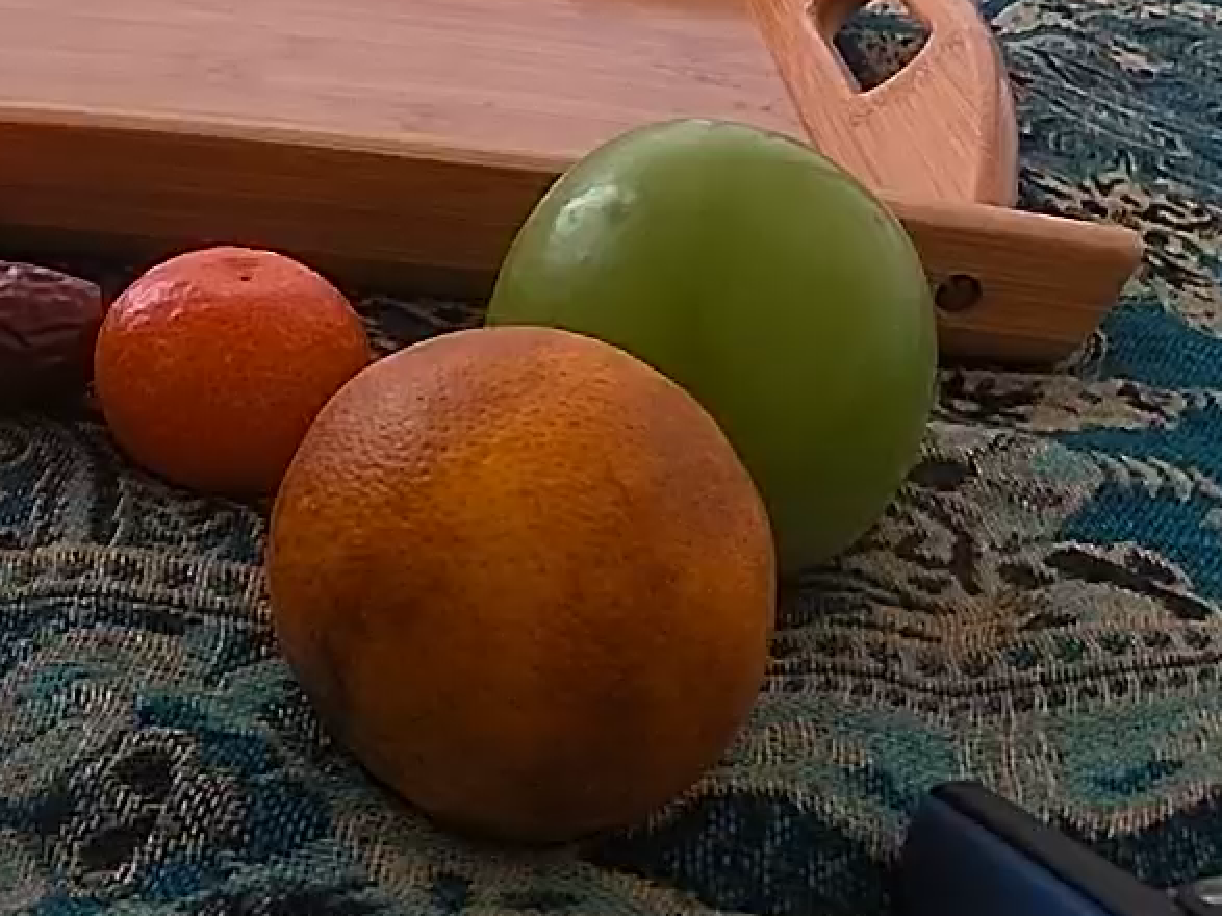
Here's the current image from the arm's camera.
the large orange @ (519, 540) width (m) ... 0.049
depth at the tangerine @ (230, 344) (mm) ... 194
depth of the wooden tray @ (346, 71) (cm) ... 33.4
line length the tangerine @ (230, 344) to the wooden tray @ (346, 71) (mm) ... 156
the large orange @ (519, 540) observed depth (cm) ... 13.0
